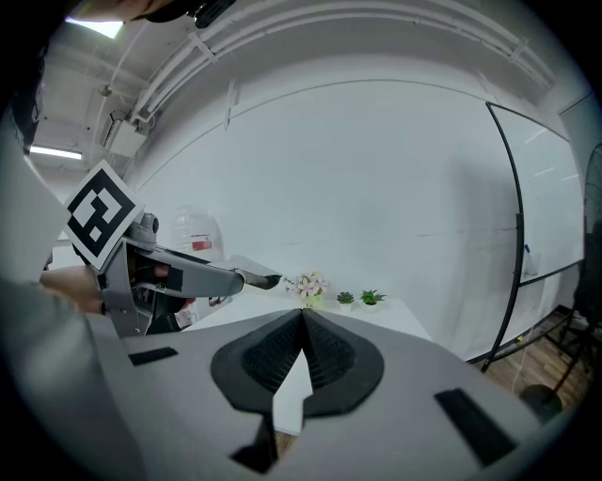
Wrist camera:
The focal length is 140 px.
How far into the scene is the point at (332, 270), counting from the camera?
74.4 centimeters

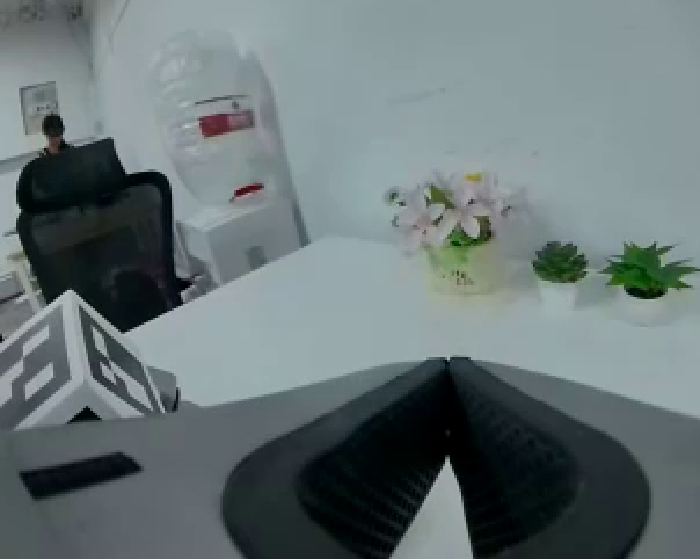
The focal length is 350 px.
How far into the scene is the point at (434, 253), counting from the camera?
50.7 centimeters

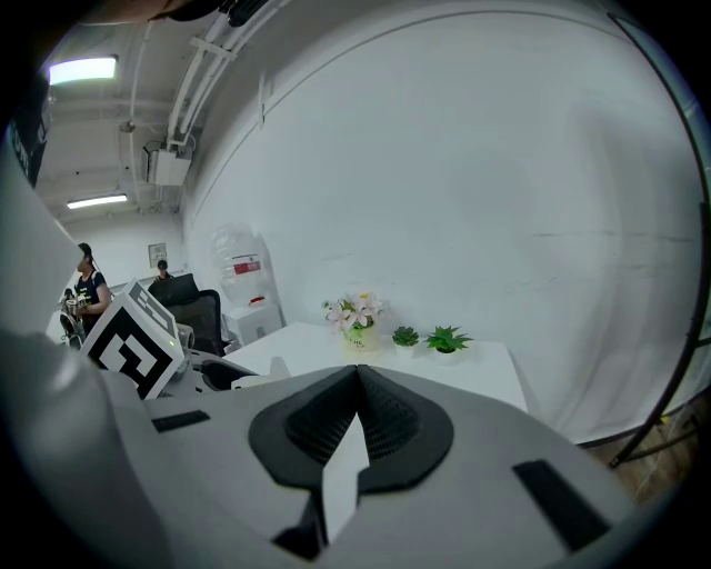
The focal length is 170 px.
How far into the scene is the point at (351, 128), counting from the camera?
53.9 centimeters

